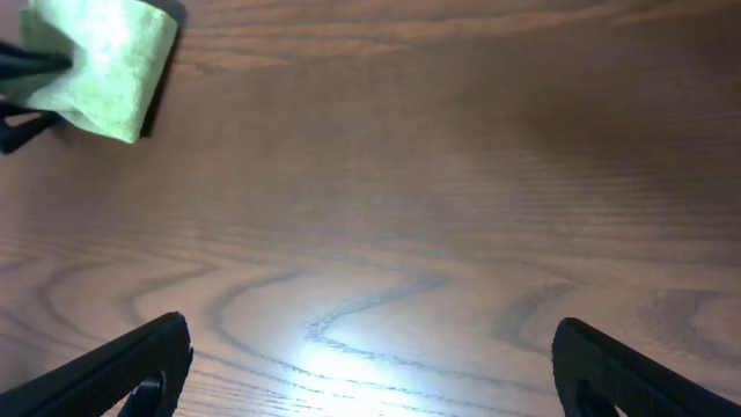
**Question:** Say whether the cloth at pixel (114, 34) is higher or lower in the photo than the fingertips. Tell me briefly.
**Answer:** In the photo, the cloth at pixel (114, 34) appears higher than the fingertips.

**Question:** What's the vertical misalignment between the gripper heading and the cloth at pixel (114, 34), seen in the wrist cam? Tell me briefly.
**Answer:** Roughly 0.074m up.

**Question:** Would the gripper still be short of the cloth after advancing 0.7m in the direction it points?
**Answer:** No

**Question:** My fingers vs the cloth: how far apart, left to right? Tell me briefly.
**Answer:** Something like 0.239m left.

